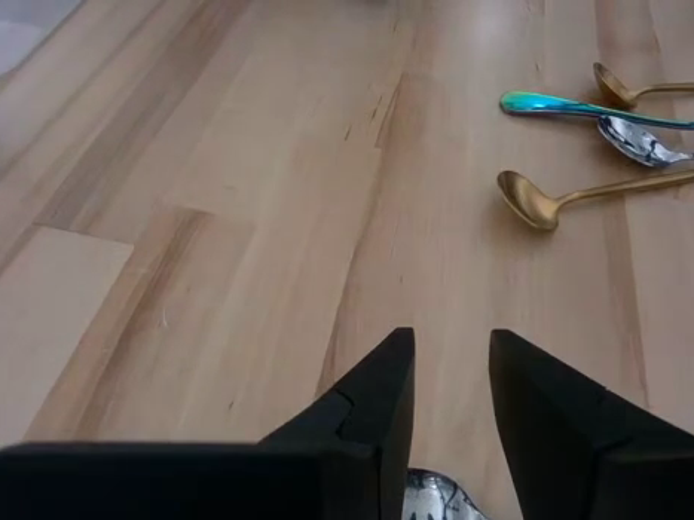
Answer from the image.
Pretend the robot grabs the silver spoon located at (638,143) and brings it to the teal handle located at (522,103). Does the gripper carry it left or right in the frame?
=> Left
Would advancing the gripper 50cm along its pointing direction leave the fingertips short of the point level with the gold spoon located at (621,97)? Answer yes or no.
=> No
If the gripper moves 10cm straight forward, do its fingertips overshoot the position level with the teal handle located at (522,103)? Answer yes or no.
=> No
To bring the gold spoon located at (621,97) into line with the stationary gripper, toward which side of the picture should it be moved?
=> Left
